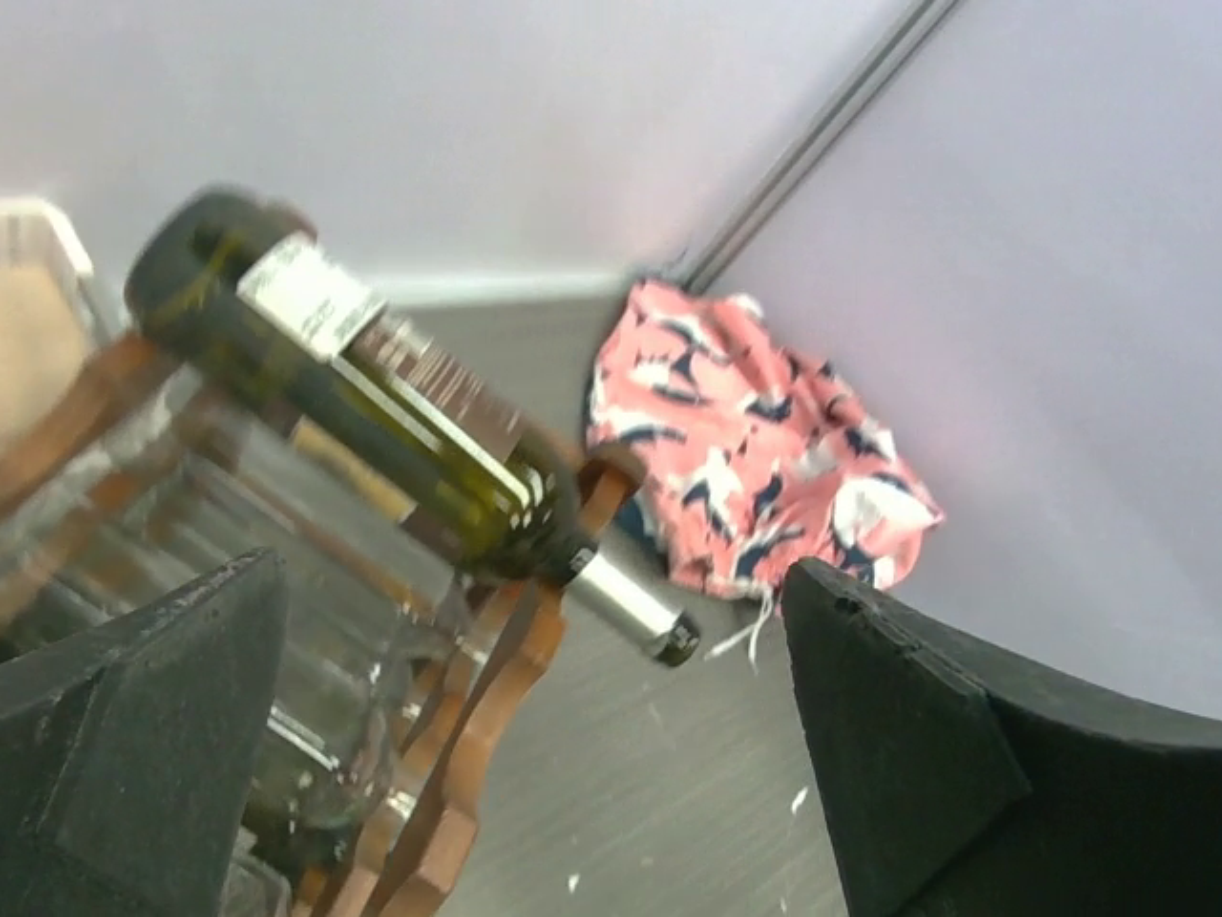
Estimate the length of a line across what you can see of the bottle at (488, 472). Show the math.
Real span: about 28.8 cm
Endpoints: (161, 230), (698, 628)
Span in the image = sqrt((698 - 161)^2 + (628 - 230)^2) = 668 px
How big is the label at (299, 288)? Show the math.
Real span: about 4.6 cm
Endpoints: (262, 258), (355, 334)
Span in the image = sqrt((355 - 262)^2 + (334 - 258)^2) = 120 px
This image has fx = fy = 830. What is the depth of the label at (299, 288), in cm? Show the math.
Depth = focal length * real span / span in the image = 830 * 4.6 / 120 = 31.8 cm
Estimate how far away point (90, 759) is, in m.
0.083
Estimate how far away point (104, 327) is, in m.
0.547
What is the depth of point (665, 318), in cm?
94.5
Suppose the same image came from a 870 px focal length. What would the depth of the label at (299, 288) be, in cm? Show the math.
Depth = focal length * real span / span in the image = 870 * 4.6 / 120 = 33.3 cm
